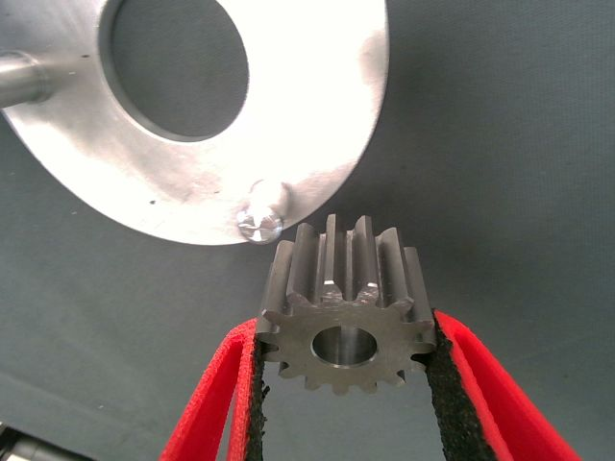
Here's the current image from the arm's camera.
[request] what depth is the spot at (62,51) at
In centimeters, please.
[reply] about 12.3cm
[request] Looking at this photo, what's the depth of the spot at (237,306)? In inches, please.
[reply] about 7.1in
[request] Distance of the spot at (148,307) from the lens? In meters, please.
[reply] about 0.188m
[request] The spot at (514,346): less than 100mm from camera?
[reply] no
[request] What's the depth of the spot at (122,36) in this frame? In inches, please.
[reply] about 5.0in
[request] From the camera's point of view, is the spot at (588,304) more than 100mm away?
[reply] yes
